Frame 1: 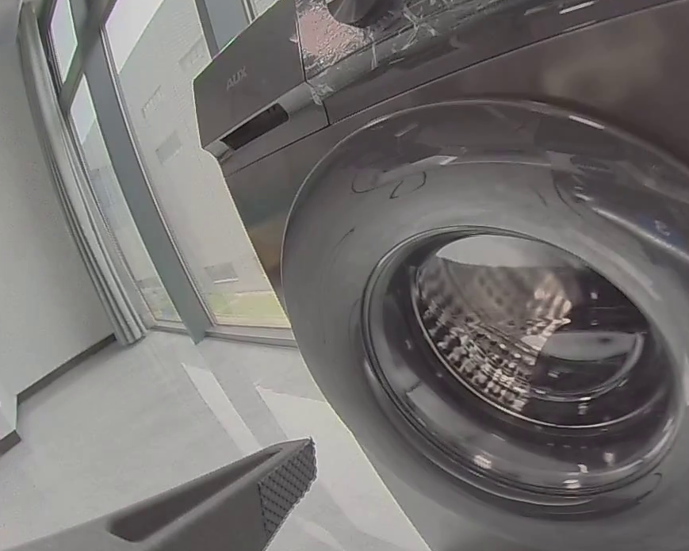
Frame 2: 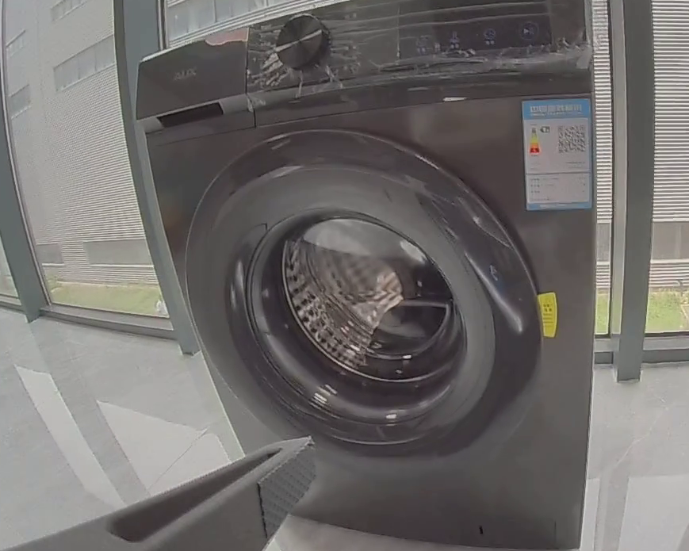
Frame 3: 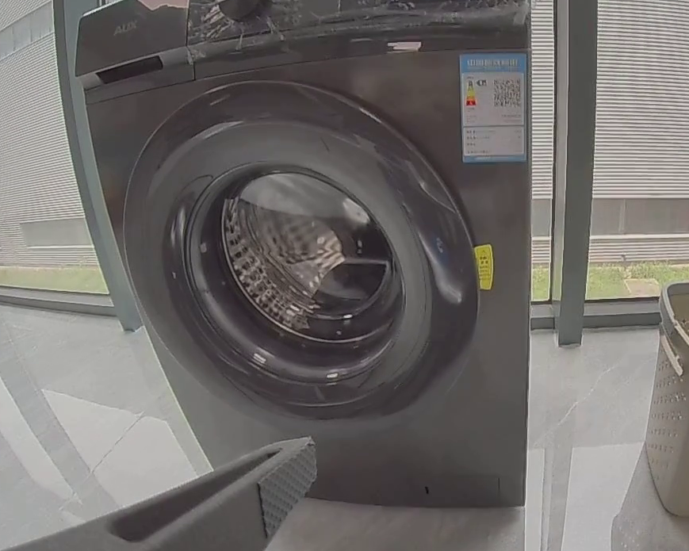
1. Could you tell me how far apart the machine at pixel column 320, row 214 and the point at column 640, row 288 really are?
98.0 cm
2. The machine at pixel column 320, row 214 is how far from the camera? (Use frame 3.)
52.4 cm
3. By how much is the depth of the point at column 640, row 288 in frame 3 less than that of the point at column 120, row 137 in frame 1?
128.0 cm
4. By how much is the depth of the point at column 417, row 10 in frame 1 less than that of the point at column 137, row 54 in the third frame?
23.8 cm
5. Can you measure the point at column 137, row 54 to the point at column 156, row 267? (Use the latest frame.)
26.1 cm
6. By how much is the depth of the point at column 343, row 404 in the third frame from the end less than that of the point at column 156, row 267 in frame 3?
9.2 cm
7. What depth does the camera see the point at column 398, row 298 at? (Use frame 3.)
51.2 cm
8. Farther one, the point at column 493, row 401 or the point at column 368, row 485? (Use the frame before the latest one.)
The point at column 368, row 485
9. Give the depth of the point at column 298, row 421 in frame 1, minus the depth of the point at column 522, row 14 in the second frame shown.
103.3 cm
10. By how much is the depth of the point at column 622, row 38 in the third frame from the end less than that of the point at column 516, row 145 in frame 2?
19.9 cm
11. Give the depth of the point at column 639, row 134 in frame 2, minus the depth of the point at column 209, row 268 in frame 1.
-163.7 cm
